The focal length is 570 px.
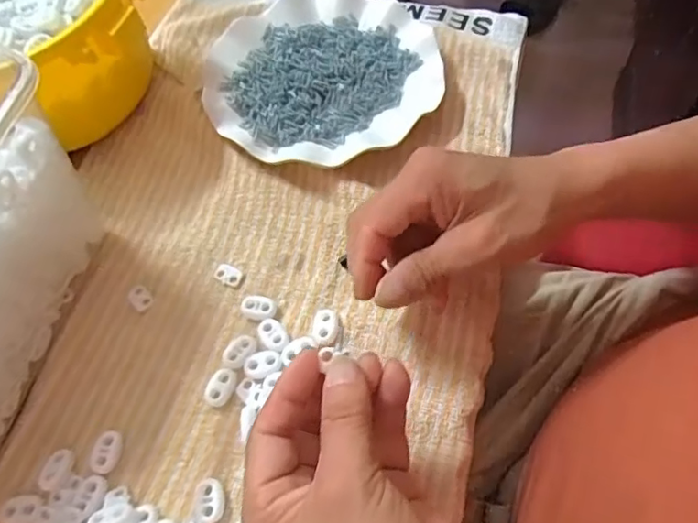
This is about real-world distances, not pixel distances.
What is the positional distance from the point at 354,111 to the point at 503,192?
0.187 m

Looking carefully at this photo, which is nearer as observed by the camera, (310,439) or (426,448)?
(310,439)

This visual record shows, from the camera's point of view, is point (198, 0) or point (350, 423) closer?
point (350, 423)

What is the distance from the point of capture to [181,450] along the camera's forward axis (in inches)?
13.17

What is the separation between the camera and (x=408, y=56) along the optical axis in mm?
445

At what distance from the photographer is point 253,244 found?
0.396 m

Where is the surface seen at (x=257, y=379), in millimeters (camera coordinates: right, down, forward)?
(-54, 69, 345)

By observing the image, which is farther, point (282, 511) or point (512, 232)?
point (512, 232)

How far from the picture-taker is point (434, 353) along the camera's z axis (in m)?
0.340

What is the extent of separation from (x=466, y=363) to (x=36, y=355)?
0.256m

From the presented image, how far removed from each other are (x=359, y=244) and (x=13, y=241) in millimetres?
182

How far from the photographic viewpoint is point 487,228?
0.284 m

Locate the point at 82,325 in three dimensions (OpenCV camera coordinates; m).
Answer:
(-0.170, 0.040, 0.376)

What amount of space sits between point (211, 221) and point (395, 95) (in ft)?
0.551

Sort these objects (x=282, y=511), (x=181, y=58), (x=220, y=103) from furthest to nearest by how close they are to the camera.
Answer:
(x=181, y=58) → (x=220, y=103) → (x=282, y=511)

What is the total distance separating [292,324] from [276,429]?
0.106 meters

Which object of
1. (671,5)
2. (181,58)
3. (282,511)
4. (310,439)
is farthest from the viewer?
(671,5)

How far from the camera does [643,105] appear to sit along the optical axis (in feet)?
3.159

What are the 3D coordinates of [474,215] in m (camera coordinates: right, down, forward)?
(0.063, -0.023, 0.283)

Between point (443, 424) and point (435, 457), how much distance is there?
18 millimetres

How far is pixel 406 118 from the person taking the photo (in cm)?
41.7

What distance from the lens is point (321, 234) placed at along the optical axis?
393 mm

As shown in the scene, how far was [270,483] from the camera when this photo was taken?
9.92 inches
